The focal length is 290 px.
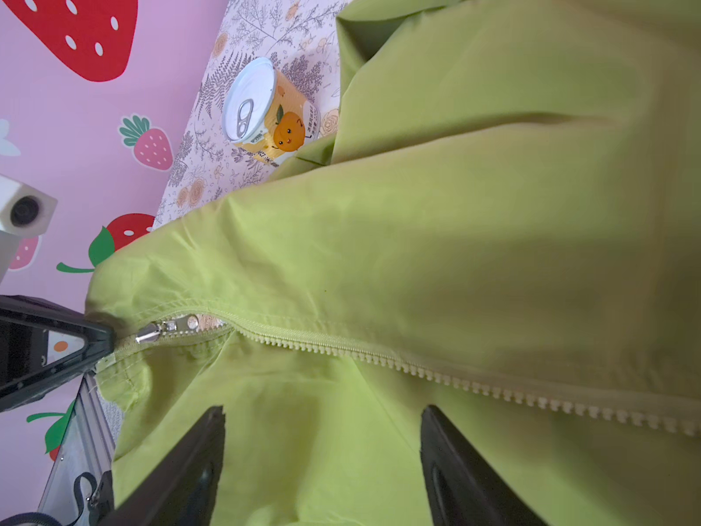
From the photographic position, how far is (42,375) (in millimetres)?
156

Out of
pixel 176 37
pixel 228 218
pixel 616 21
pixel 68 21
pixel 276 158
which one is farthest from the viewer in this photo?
pixel 176 37

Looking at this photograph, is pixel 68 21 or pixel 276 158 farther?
pixel 68 21

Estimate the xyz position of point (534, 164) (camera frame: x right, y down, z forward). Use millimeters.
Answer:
(64, -33, 111)

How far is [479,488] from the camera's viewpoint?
66mm

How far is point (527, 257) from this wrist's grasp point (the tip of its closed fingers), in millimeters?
93

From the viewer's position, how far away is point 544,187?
111 millimetres

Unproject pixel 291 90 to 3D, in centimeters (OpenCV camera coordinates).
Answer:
(-5.3, -14.3, 25.3)

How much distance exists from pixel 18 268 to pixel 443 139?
1.998 feet

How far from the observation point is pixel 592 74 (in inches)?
4.06

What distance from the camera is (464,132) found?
4.84 inches

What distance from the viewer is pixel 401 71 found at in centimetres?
13.9

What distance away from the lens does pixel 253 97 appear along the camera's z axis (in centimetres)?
25.0

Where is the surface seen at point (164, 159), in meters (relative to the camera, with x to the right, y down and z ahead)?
(-0.346, -0.180, 0.510)

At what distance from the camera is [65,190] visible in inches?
16.33

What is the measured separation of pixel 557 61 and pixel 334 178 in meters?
0.088

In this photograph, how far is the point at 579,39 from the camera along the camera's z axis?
103mm

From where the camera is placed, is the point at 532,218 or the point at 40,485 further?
the point at 40,485

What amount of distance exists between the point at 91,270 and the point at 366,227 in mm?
568

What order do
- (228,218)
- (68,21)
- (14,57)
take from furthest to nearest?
1. (68,21)
2. (14,57)
3. (228,218)

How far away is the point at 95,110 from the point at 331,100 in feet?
1.339

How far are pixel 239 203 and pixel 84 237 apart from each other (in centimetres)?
47.8

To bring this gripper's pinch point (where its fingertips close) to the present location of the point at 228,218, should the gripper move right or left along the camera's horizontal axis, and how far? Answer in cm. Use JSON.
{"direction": "left", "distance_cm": 6.1}

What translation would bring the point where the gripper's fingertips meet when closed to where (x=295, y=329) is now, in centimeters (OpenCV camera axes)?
(-1.9, -1.6, 5.9)

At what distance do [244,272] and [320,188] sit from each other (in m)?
0.065

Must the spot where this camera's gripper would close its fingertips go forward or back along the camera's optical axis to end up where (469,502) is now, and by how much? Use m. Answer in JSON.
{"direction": "back", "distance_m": 0.027}

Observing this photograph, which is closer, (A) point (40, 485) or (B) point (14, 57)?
(B) point (14, 57)
